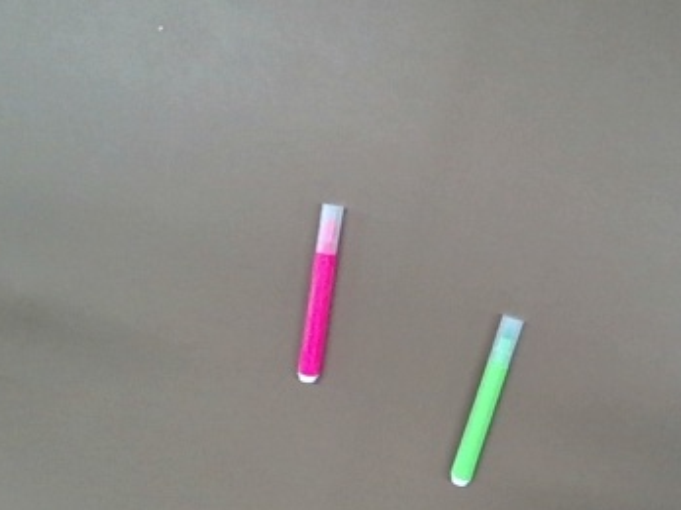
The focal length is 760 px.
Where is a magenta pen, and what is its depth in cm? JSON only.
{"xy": [320, 320], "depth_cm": 56.1}
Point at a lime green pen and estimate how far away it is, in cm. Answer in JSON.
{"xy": [483, 403], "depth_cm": 55.5}
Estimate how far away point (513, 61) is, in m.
0.525
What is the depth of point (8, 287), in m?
0.585
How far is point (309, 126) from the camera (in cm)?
54.5
